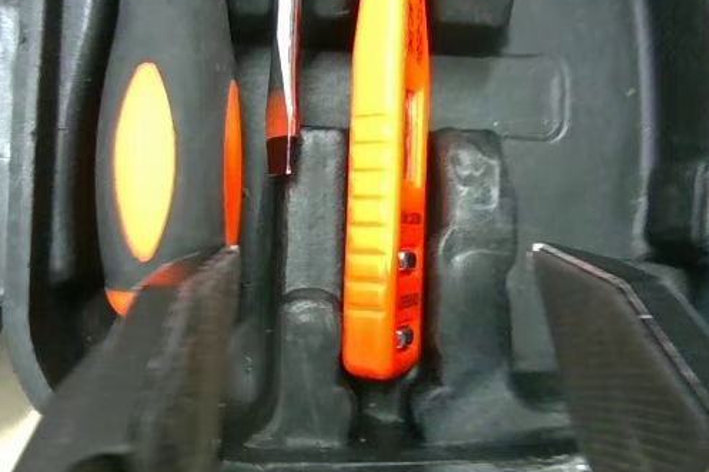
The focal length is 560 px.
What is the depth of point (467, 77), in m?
0.129
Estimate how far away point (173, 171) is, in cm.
9.8
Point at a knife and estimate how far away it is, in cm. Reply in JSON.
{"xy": [381, 178], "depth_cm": 10.6}
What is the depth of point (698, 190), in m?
0.116
